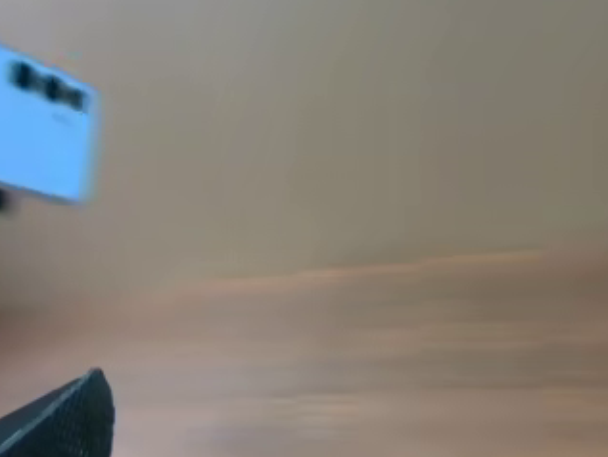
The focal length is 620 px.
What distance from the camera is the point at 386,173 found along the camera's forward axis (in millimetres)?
672

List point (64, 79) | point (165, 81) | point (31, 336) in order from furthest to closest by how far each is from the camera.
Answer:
point (31, 336) > point (165, 81) > point (64, 79)

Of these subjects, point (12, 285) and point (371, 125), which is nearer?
point (371, 125)

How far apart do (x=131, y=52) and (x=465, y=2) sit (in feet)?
1.323

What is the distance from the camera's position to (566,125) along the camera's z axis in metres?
0.560

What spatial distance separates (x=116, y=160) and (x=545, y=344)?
1.948ft

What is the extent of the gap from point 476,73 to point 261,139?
26.4 cm

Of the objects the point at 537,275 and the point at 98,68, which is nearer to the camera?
the point at 537,275

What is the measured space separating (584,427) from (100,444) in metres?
0.354

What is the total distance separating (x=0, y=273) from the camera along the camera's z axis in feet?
3.439

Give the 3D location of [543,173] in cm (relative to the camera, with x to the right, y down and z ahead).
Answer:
(23.9, -5.4, 59.0)

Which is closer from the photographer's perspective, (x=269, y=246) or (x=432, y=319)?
(x=432, y=319)

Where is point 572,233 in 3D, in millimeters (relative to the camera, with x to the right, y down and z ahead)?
(274, 6, 603)

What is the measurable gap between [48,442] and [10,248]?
1006 mm

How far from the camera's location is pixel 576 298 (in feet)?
1.656

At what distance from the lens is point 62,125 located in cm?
35.3

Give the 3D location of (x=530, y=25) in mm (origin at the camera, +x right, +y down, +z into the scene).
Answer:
(208, -186, 536)

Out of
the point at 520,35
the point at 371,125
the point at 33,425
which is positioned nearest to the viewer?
the point at 33,425

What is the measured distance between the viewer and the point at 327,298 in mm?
685

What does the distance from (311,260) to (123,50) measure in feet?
1.084

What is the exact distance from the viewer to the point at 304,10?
635 millimetres

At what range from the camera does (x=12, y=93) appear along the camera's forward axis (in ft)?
1.088

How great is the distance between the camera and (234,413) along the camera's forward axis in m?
0.544
